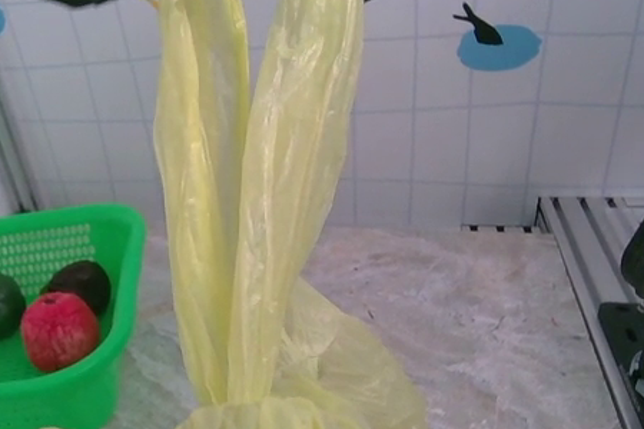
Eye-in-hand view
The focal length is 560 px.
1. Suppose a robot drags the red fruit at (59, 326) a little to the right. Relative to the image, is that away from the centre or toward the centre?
Toward the centre.
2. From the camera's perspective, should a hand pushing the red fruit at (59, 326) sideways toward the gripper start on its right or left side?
Left.
